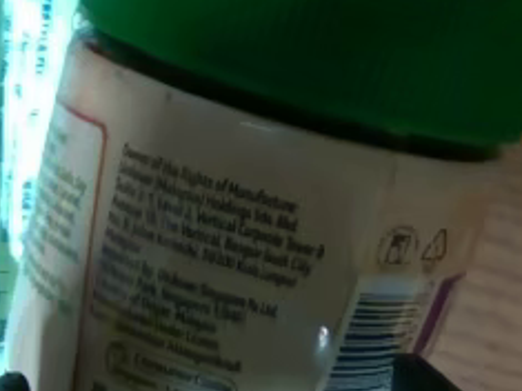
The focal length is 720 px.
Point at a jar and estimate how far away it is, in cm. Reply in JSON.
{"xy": [312, 52], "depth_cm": 7.9}
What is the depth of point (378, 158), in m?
0.082
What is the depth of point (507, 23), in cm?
8.1
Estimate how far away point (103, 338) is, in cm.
9.4
